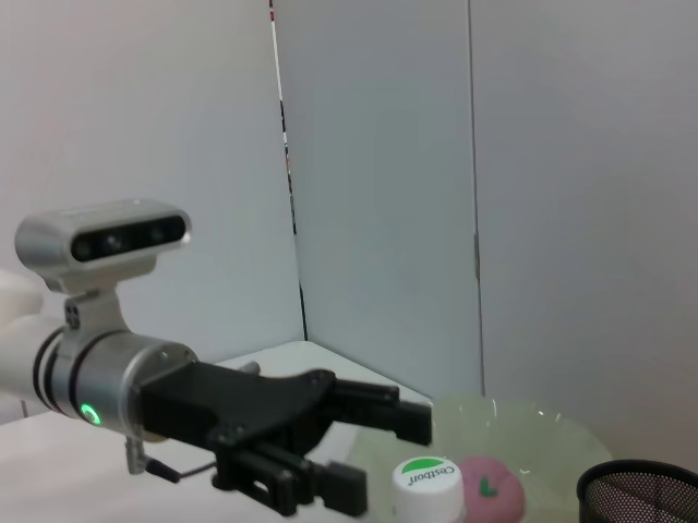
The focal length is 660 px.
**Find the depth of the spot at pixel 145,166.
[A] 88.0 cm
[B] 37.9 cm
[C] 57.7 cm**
A

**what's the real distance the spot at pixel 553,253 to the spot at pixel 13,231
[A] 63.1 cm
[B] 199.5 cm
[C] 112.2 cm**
A

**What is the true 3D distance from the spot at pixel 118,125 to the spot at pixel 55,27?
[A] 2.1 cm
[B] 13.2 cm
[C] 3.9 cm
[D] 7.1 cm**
B

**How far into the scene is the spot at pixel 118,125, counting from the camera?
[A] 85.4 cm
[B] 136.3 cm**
A

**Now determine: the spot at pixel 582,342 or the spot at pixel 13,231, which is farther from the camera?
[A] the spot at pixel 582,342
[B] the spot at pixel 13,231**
B

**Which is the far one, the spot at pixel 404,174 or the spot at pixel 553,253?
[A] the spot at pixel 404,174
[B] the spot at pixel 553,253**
A

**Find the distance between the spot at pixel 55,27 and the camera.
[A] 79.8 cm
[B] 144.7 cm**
A

